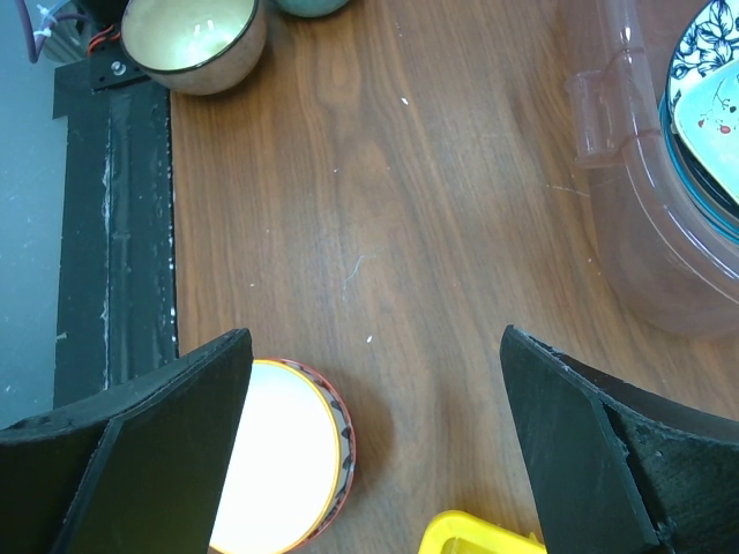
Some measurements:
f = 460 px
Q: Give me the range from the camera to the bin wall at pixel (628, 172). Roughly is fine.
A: Approximately 20 centimetres.
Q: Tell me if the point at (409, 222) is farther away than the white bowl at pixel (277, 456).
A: Yes.
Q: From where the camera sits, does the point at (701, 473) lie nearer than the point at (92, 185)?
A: Yes.
